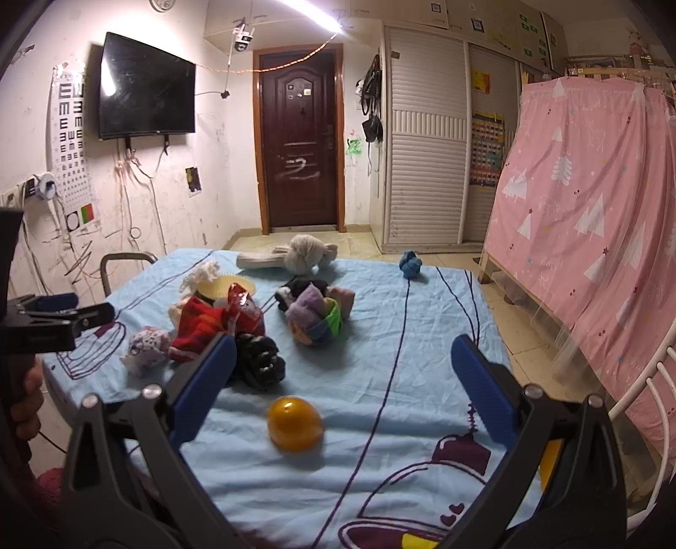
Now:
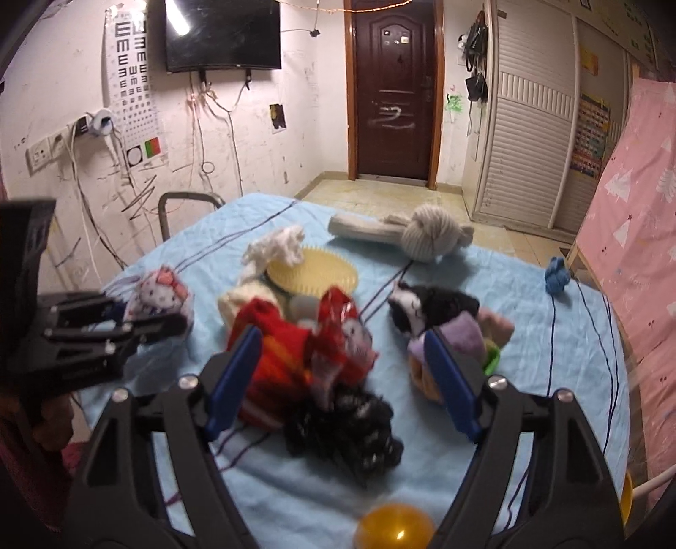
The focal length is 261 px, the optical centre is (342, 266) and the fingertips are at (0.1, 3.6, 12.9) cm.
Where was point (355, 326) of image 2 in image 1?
[249, 302]
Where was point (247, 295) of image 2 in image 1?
[187, 302]
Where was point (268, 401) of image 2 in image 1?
[205, 347]
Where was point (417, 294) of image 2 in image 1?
[287, 286]
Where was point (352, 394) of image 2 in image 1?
[248, 333]
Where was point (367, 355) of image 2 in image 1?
[255, 312]
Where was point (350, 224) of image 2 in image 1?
[251, 258]
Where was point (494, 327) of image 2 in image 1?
[339, 294]
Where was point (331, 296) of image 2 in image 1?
[233, 287]
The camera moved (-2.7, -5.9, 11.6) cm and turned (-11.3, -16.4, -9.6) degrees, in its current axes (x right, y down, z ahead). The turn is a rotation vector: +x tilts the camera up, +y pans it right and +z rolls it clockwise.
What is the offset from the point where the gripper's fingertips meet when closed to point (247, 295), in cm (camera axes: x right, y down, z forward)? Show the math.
In image 1: (187, 302)
Lens distortion: significant, but it mostly cancels in the depth
Without the rotation = (187, 302) rotated by (11.3, 16.4, 9.6) degrees = (276, 231)
Shift in y = 231 - 295 = -64 px
Pixels from centre = 231 - 266 = -35 px
Depth = (focal length * move down - pixels from centre * move ahead) / shift = (261 * (-5.9) - (-35) * 11.6) / (-64) = (-1539.9 - (-406)) / (-64) = -1133.9 / (-64) = 17.7 cm
Right of the camera ≈ -6.8 cm
Down from the camera ≈ 2.1 cm
Offset = (right, down, depth) - fingertips = (-6.8, 2.1, 17.7) - (0.1, 3.6, 12.9) = (-6.9, -1.5, 4.8) cm
Is that point where the fingertips would close? no
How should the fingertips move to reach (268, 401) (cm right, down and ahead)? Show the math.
In image 1: (205, 347)
Lens distortion: significant, but it mostly cancels in the depth
Without the rotation = (205, 347) rotated by (11.3, 16.4, 9.6) degrees = (287, 273)
Shift in y = 273 - 401 = -128 px
Pixels from centre = 273 - 266 = 7 px
Depth = (focal length * move down - pixels from centre * move ahead) / shift = (261 * (-5.9) - 7 * 11.6) / (-128) = (-1539.9 - 81.2) / (-128) = -1621.1 / (-128) = 12.7 cm
Right of the camera ≈ -4.1 cm
Down from the camera ≈ 7.5 cm
Offset = (right, down, depth) - fingertips = (-4.1, 7.5, 12.7) - (0.1, 3.6, 12.9) = (-4.2, 3.9, -0.2) cm
Is that point where the fingertips would close? no
